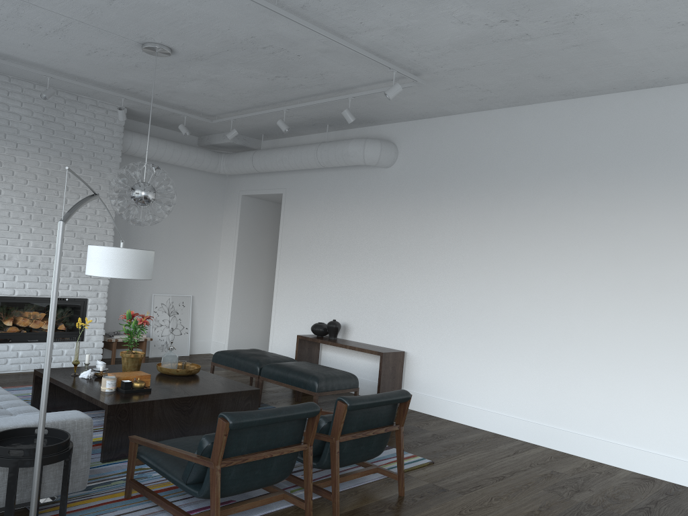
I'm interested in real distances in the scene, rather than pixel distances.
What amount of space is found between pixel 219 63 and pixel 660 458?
16.5 ft

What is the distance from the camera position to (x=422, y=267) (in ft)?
21.5

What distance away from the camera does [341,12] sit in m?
4.12

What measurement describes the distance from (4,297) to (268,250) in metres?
3.86

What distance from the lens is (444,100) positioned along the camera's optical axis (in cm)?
594

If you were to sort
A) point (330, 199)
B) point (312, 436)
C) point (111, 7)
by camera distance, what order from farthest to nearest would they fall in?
point (330, 199), point (111, 7), point (312, 436)

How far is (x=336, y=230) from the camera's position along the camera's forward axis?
7503mm

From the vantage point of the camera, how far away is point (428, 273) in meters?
6.49

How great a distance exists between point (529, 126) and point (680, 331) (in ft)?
7.60

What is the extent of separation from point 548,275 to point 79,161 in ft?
17.6

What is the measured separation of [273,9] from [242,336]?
19.5ft

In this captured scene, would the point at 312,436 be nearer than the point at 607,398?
Yes

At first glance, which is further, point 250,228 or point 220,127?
point 250,228

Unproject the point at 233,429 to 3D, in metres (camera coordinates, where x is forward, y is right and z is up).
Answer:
(2.91, -0.54, -0.84)

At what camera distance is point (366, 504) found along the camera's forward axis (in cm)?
373

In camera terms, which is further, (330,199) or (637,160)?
(330,199)

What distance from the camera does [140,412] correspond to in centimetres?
419

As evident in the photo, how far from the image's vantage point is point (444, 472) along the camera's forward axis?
448cm

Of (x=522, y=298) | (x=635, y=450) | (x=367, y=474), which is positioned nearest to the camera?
(x=367, y=474)

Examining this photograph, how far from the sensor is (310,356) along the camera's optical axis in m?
7.37

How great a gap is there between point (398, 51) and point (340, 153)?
7.52 feet

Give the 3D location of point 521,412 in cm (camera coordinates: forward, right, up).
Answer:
(565, 168, -147)

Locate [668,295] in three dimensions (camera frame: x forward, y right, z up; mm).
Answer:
(4861, 2645, -310)
